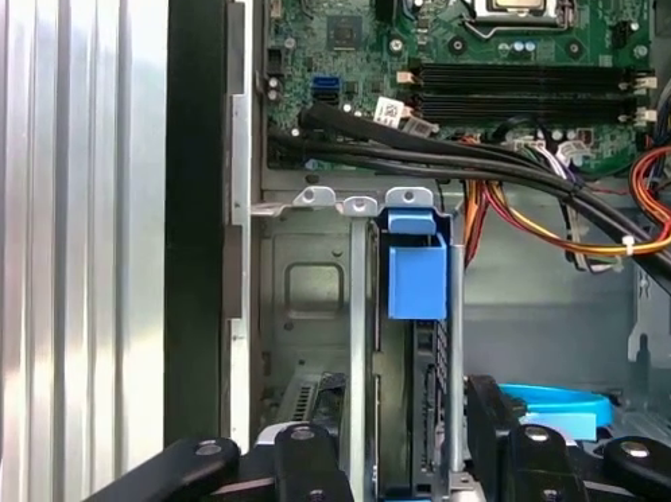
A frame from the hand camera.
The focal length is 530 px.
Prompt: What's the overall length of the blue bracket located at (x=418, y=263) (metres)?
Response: 0.040 metres

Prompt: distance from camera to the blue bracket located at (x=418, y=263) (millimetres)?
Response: 192 millimetres

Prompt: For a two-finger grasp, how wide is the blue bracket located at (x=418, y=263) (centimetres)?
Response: 2.1 centimetres

